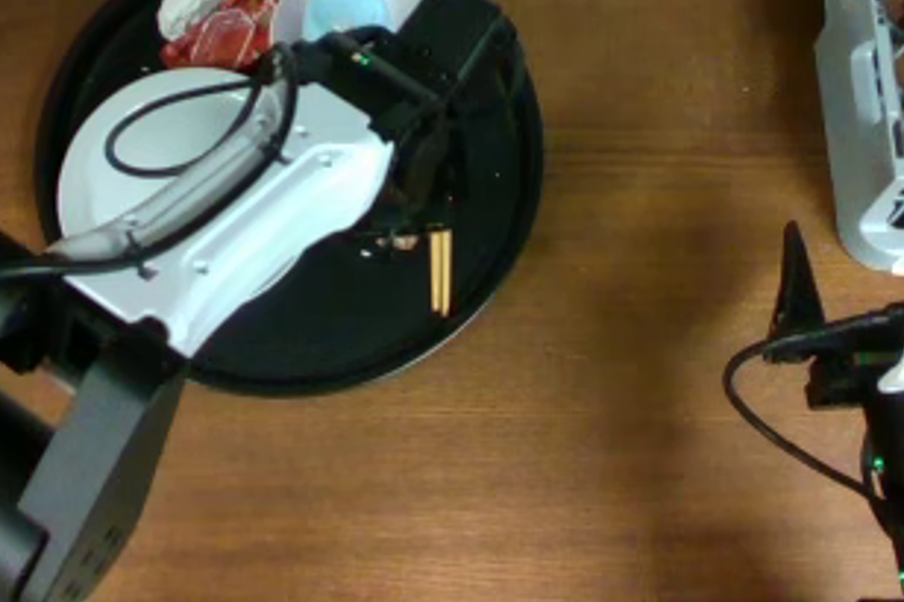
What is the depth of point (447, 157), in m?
0.813
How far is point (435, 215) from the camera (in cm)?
80.6
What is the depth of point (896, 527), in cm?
68.5
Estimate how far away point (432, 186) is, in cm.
81.0
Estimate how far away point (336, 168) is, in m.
0.581
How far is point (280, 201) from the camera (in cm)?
55.1
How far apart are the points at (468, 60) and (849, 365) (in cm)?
25.5
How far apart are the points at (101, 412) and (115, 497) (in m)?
0.035
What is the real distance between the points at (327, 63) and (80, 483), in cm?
24.0
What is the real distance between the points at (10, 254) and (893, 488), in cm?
48.0
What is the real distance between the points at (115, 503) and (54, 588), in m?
0.034
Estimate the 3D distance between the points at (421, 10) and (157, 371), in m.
0.302
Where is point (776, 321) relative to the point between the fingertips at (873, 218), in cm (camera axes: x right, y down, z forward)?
-5.8, 5.8, -0.8
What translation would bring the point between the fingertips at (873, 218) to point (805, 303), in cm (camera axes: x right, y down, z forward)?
-5.5, 4.1, -5.3
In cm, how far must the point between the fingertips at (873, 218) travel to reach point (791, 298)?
8.8
